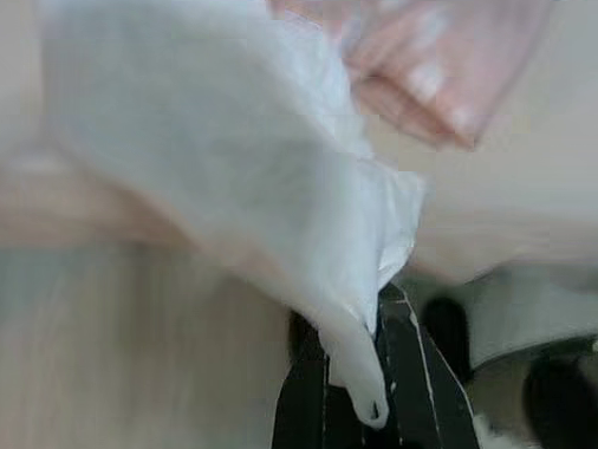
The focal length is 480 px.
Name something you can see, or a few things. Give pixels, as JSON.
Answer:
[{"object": "white tissue", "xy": [240, 163]}]

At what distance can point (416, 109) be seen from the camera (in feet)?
0.697

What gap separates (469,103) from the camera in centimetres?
21.1

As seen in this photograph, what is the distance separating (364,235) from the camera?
7.7 cm

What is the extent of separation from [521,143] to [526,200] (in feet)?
0.125

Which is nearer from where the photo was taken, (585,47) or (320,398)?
(320,398)

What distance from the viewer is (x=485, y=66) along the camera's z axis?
8.20 inches

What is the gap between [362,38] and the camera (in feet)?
0.647

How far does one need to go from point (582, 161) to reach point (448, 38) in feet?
0.280

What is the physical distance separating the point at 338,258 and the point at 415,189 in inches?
1.09

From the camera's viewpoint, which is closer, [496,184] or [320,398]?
[320,398]

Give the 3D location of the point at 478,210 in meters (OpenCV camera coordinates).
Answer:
(0.097, -0.007, 0.255)

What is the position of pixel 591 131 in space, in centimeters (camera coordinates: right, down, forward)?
(13.4, -4.3, 21.3)

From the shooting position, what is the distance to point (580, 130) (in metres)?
0.213

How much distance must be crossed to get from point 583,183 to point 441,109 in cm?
8.2

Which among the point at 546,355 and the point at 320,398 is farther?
the point at 546,355

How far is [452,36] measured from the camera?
206 millimetres

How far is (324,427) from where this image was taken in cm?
6.6
